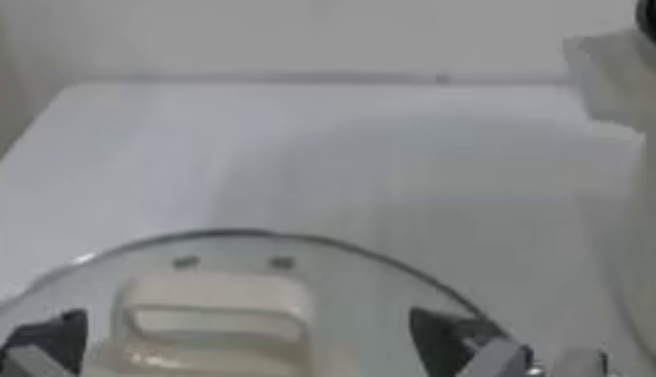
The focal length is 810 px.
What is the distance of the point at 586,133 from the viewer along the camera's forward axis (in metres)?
0.605

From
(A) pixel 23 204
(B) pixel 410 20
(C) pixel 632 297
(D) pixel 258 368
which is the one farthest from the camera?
(B) pixel 410 20

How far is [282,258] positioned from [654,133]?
0.200 metres

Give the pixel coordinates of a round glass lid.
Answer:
[201, 319]

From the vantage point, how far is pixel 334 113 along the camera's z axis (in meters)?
0.636

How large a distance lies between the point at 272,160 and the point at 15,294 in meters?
0.210

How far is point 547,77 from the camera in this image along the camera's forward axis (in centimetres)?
68.8

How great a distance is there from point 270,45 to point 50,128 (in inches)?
7.85

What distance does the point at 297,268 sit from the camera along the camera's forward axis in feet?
1.455

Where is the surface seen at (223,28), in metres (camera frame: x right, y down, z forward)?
(-0.090, -0.137, 0.679)

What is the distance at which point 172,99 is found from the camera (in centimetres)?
66.1

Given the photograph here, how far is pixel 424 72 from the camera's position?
691mm

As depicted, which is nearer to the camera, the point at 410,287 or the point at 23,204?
the point at 410,287

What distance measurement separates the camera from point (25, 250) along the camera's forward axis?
0.468 meters

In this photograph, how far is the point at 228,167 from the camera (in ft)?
1.832

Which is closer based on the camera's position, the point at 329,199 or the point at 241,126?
the point at 329,199

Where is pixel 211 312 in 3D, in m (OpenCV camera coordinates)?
(-0.047, 0.049, 0.324)

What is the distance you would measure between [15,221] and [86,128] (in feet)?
0.452
